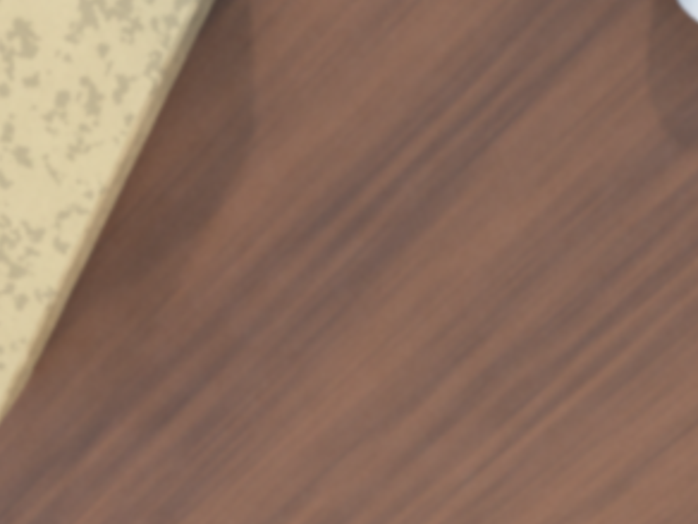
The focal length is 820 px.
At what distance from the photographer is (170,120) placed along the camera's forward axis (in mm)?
162

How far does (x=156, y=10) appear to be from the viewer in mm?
128

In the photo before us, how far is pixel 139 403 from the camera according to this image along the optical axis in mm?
177

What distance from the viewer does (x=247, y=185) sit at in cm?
16.7

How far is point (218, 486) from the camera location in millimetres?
184

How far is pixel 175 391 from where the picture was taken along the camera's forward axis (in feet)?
0.581

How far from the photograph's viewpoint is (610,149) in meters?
0.173
